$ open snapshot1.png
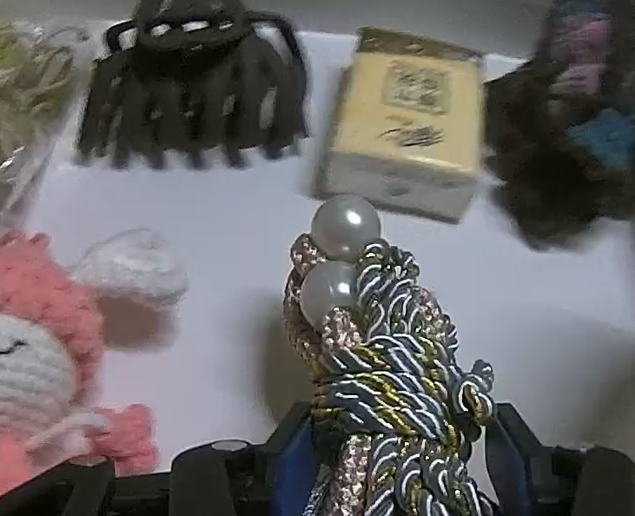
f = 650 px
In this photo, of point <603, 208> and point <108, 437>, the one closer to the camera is point <108, 437>.
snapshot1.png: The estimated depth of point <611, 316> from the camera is 224 mm.
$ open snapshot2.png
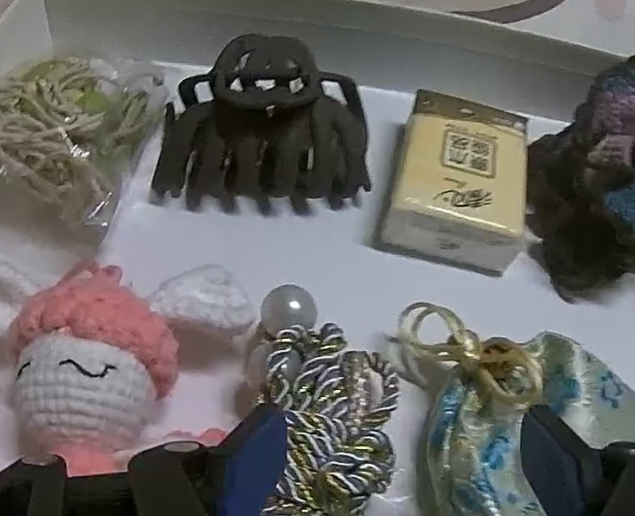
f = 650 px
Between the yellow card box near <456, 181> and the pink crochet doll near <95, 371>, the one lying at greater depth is the yellow card box.
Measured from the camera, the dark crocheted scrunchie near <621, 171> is 236 mm away.
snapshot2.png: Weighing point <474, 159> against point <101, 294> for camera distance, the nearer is point <101, 294>.
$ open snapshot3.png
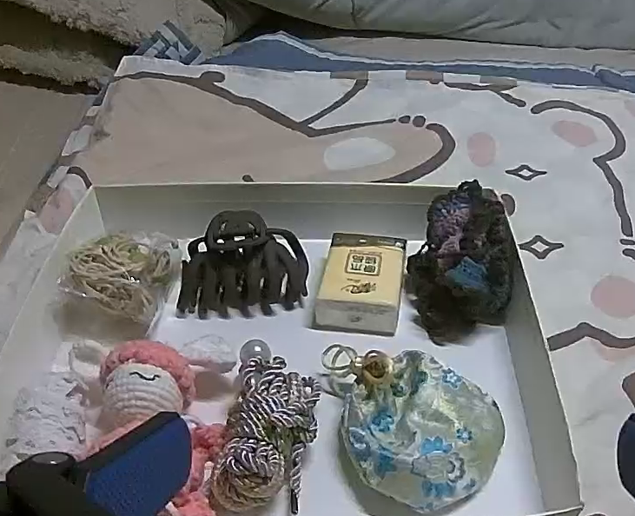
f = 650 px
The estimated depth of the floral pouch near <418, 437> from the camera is 327 mm.
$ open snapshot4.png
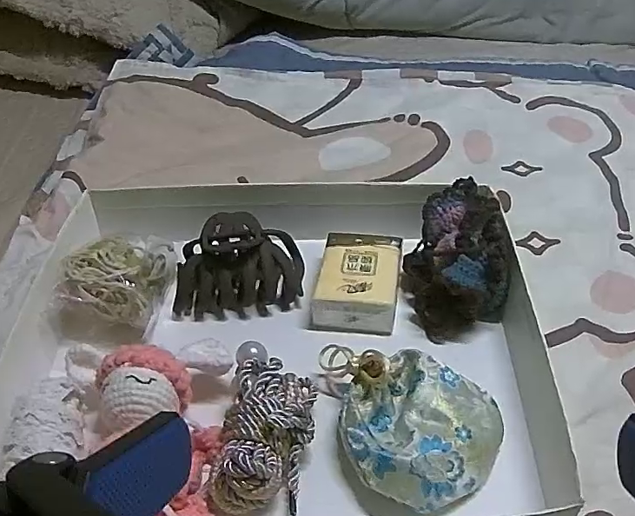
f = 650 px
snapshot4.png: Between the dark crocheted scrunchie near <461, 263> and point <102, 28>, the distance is 530 mm.
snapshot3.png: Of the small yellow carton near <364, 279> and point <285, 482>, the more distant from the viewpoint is the small yellow carton near <364, 279>.
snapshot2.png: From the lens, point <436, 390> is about 230 mm away.
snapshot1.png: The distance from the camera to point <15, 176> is 207 mm.
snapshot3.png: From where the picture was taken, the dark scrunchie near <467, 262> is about 404 mm away.
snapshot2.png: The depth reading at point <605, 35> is 357 mm.
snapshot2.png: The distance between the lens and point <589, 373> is 206 mm.
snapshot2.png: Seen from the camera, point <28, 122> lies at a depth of 226 mm.
